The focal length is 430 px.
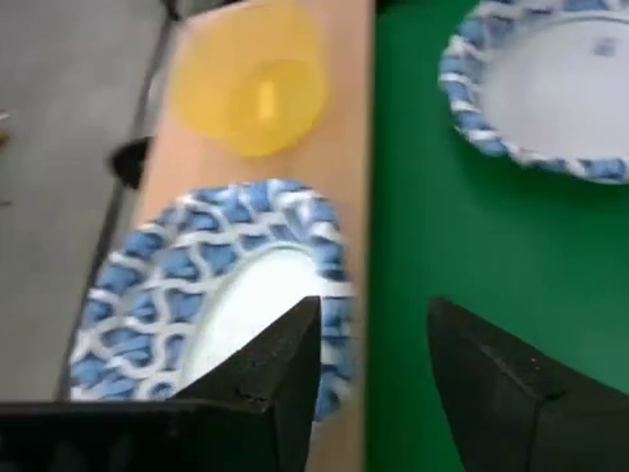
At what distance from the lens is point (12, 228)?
1.93m

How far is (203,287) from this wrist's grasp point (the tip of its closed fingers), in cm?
18.0

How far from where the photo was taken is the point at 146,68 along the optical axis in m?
2.01

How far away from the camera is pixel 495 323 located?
0.26 m

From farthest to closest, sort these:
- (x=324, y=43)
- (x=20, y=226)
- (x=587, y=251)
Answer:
1. (x=20, y=226)
2. (x=324, y=43)
3. (x=587, y=251)

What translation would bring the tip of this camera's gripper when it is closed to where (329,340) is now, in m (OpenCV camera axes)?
(-0.009, 0.027, 0.083)

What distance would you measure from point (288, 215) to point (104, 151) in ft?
6.30

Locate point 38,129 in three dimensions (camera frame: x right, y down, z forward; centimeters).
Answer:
(-135.7, -52.6, 215.1)

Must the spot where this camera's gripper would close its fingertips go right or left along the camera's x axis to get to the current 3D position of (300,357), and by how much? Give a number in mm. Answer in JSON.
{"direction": "left", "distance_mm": 18}

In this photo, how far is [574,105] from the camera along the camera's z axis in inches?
11.40

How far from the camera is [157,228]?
268 millimetres

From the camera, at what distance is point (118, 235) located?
1671 millimetres

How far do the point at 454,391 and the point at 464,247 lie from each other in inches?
8.49

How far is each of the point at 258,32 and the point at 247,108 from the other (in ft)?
0.25

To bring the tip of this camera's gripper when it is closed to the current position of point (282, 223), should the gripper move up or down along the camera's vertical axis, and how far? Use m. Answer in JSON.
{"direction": "up", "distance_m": 0.027}

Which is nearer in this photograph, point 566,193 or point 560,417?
point 560,417

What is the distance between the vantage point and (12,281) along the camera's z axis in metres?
1.80

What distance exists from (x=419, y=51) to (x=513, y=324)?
0.24 m

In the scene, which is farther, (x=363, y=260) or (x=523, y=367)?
(x=363, y=260)

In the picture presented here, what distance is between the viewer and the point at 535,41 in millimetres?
316

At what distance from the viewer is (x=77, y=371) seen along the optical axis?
0.827 ft

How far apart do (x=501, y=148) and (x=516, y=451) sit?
0.757 ft

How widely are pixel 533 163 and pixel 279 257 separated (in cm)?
16.2

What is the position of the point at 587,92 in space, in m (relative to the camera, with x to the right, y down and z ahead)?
(0.193, -0.102, 0.289)

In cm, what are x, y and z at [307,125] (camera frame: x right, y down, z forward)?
(-0.5, -8.4, 32.2)

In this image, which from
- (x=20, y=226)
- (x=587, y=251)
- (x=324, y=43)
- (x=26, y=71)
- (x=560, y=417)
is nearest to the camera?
(x=560, y=417)

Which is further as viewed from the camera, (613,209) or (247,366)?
(613,209)
